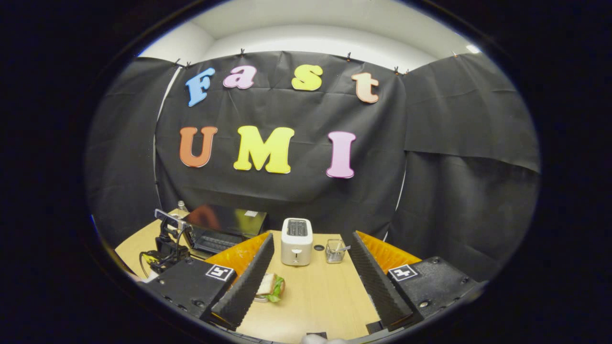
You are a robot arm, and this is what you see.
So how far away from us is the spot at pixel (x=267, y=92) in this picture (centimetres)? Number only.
80.0
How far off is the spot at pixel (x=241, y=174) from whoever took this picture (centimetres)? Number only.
85.0
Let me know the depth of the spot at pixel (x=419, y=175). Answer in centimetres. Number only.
74.7
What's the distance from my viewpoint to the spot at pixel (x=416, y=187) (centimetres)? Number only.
76.0
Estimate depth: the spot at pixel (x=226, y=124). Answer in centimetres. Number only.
80.9
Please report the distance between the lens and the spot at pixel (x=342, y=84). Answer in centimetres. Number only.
82.0
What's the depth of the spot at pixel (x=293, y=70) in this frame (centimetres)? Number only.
79.0
